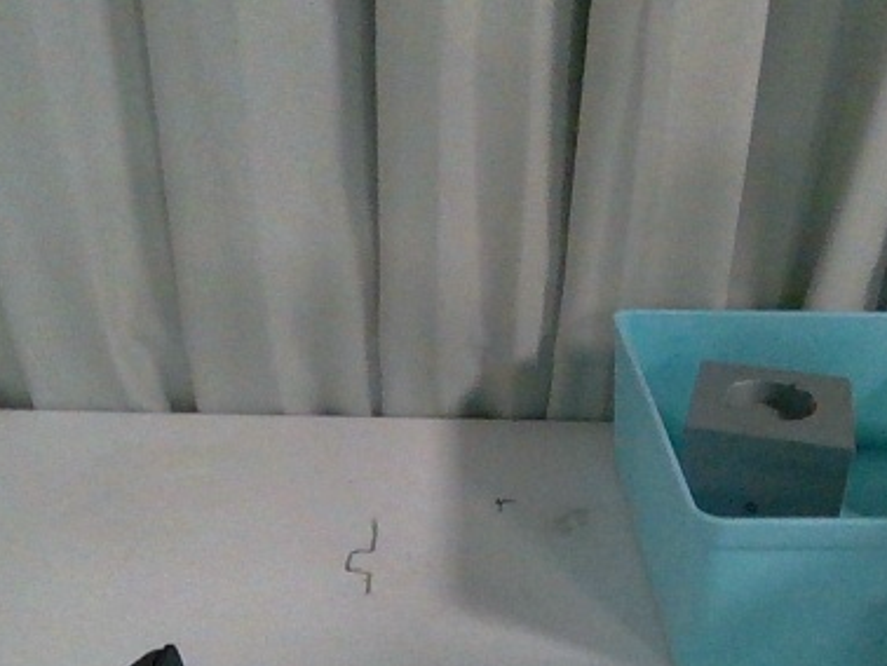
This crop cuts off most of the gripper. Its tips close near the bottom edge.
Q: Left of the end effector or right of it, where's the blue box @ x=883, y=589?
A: right
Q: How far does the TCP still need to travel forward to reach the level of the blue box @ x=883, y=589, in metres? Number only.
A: 0.258
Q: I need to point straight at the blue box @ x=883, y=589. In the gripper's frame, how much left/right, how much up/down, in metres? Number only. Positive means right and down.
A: (0.181, 0.192)
